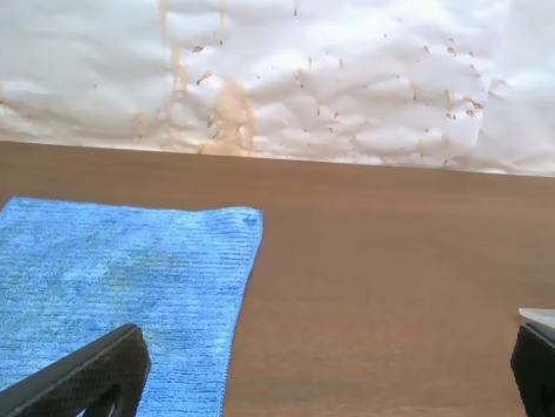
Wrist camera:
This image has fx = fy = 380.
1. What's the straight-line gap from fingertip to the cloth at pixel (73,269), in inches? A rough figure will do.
~14 in
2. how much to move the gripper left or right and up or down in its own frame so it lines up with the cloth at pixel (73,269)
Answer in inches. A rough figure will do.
10 in to the left, 5 in down
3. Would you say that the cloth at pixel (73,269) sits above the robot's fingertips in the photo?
yes
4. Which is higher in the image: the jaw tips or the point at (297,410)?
the jaw tips
